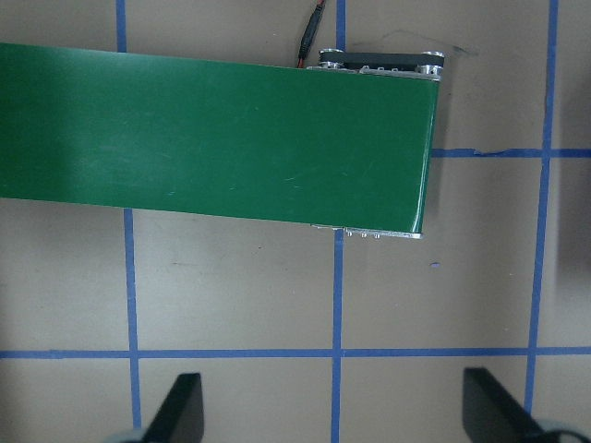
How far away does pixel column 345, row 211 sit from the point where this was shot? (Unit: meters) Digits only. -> 0.425
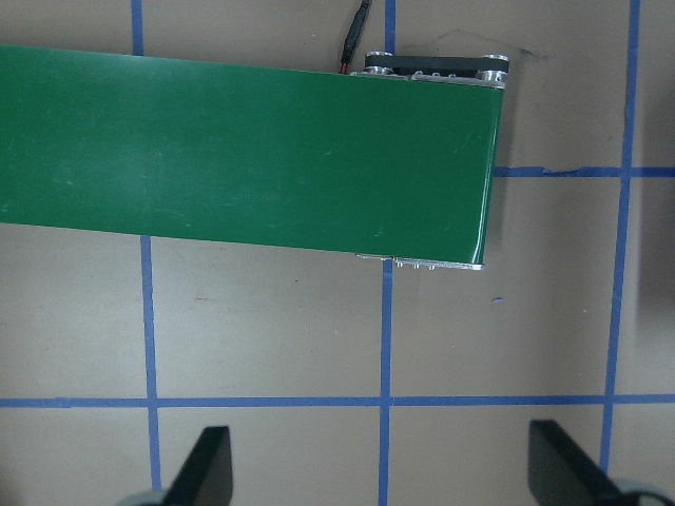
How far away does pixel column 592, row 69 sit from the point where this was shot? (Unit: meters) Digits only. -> 0.478
